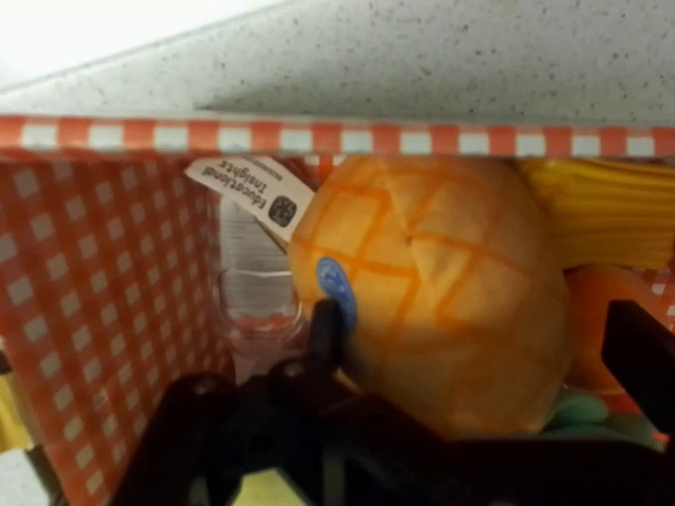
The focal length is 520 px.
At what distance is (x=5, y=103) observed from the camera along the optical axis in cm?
18.5

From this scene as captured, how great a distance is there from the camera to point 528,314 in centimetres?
13.8

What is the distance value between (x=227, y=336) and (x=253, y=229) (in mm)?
52

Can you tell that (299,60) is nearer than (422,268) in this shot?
No

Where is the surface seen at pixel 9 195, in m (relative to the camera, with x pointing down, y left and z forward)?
(-0.012, 0.070, 0.116)

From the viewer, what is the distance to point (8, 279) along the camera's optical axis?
0.387ft

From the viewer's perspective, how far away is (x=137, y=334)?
0.17m

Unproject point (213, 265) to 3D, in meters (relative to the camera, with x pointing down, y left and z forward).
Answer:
(0.005, 0.050, 0.214)

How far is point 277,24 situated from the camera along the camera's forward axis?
0.17 m

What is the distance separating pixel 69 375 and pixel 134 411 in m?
0.03

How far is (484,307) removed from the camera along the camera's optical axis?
0.13 m

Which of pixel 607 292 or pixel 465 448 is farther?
pixel 607 292

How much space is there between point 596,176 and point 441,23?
0.236 feet

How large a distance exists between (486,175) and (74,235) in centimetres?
11.2

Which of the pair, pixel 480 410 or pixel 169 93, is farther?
pixel 169 93

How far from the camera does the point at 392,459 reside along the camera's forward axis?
3.24 inches

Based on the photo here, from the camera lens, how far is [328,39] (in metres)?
0.17

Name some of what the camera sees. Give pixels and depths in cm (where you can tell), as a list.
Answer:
- orange plush toy (426,261): 13.3 cm
- clear container (256,281)
